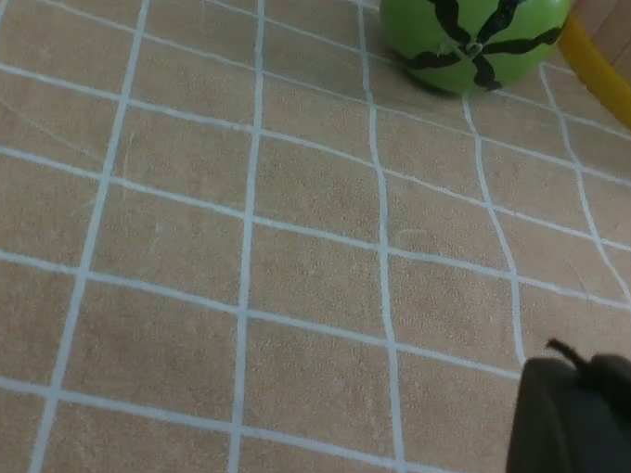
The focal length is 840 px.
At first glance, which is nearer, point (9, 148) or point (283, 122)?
point (9, 148)

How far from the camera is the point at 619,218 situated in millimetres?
354

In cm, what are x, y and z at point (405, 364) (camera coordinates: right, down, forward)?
(2.7, 3.8, 25.5)

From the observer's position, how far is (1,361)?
20.2cm

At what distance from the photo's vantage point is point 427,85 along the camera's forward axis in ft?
1.198

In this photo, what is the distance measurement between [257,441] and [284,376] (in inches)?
0.90

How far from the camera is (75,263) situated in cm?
22.9

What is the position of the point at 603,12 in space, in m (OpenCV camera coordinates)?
(0.138, -0.108, 0.413)

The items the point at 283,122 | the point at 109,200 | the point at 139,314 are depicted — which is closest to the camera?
the point at 139,314

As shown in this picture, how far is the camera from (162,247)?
24.6 cm

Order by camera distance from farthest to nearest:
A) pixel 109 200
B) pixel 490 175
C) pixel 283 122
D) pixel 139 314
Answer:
pixel 490 175
pixel 283 122
pixel 109 200
pixel 139 314

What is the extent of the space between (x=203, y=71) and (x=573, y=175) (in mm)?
162

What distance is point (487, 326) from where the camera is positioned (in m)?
0.280

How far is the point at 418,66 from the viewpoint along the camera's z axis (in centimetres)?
34.4

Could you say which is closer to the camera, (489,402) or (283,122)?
(489,402)

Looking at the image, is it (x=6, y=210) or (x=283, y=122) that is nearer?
(x=6, y=210)

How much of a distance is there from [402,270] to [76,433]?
4.89 inches

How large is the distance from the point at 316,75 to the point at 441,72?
0.050 meters

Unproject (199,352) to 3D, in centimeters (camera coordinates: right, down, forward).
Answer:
(-3.2, 3.2, 22.8)

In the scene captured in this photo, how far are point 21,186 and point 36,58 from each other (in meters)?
0.060

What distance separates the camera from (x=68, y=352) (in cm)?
21.1

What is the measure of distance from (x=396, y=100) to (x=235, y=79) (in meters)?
0.073

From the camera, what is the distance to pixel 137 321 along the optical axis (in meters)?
0.225
